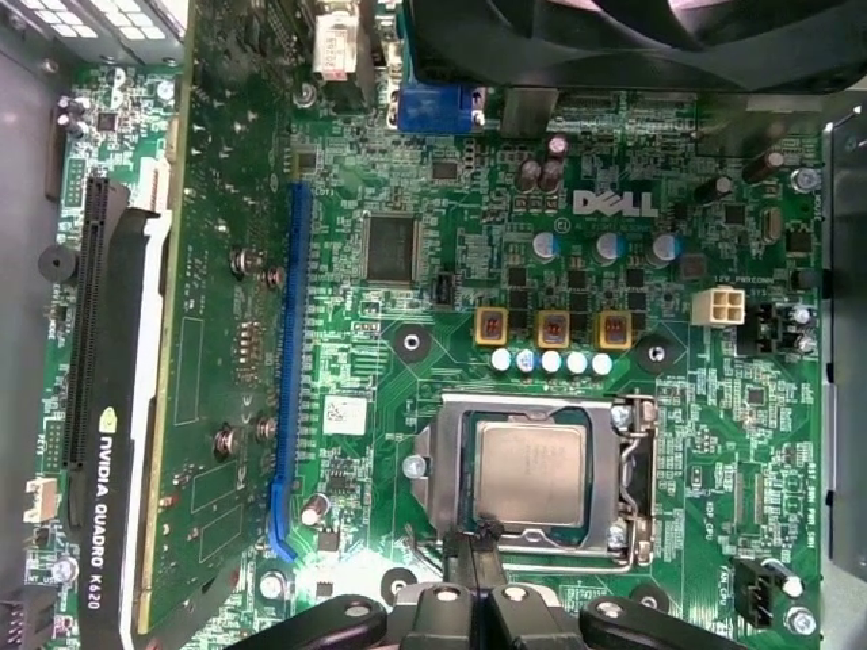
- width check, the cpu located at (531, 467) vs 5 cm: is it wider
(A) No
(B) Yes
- A
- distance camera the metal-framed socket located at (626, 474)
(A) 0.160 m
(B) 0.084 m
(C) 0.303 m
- A
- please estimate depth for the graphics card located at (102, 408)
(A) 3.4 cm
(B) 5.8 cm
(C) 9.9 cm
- C
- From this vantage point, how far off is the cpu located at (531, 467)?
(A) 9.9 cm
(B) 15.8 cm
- B
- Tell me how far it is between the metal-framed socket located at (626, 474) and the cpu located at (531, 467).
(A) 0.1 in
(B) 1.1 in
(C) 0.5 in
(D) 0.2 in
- B
